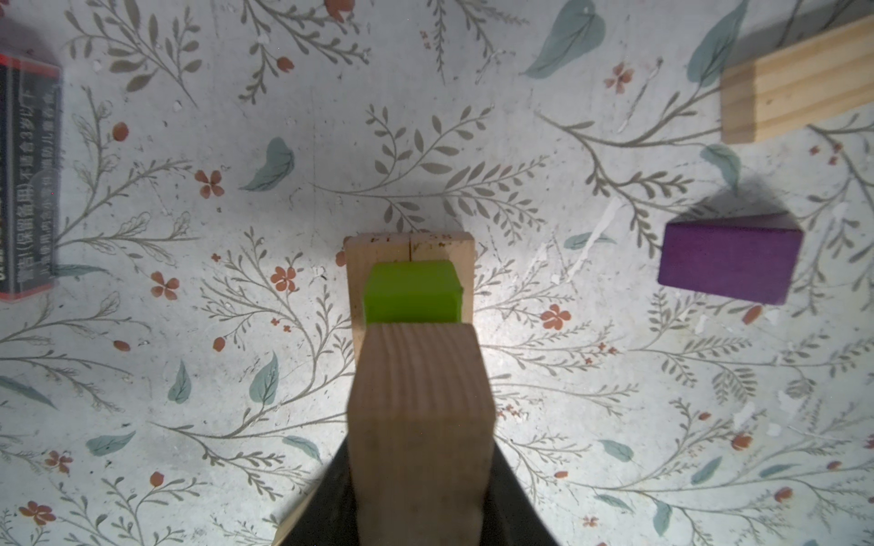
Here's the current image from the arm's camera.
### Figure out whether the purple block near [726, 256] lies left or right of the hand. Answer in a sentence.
I'd say right.

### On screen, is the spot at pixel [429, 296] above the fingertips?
Yes.

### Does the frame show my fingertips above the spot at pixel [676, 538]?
Yes.

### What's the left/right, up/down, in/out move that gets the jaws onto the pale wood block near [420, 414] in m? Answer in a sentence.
It needs 0.001 meters to the right, 0.035 meters up and 0.019 meters back.

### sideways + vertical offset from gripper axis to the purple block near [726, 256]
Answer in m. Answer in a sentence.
The sideways and vertical offset from the gripper's axis to the purple block near [726, 256] is 0.133 meters to the right and 0.032 meters up.

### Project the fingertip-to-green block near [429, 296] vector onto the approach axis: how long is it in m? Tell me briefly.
Still 0.015 meters.

